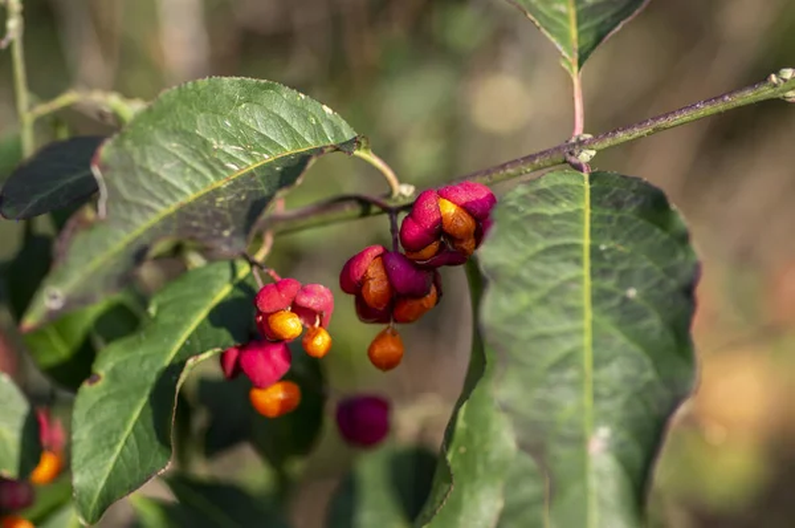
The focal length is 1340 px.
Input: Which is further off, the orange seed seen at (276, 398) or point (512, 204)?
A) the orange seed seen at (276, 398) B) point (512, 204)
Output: A
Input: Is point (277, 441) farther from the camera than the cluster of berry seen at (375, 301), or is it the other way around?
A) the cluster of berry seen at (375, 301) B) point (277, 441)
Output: B
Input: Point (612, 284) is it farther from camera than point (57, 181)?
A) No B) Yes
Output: A
